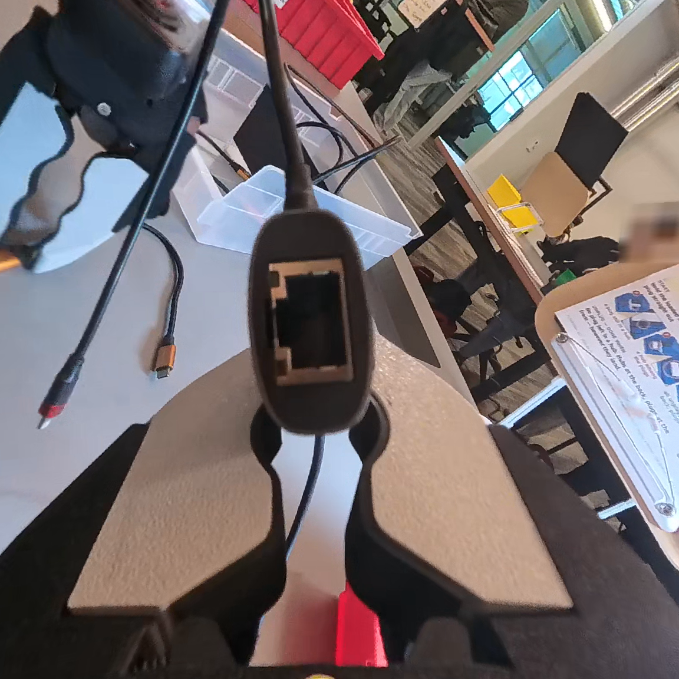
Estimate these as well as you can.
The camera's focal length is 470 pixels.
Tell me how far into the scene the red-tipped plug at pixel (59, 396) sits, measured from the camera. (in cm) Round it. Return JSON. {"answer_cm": 23}
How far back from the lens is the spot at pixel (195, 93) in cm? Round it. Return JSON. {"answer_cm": 25}
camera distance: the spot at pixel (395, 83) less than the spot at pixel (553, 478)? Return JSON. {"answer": false}
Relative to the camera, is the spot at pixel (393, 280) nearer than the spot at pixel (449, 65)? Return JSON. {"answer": true}
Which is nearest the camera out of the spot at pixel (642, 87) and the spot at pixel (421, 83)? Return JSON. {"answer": "spot at pixel (421, 83)"}
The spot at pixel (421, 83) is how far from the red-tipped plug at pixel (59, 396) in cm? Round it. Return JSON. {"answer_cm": 409}
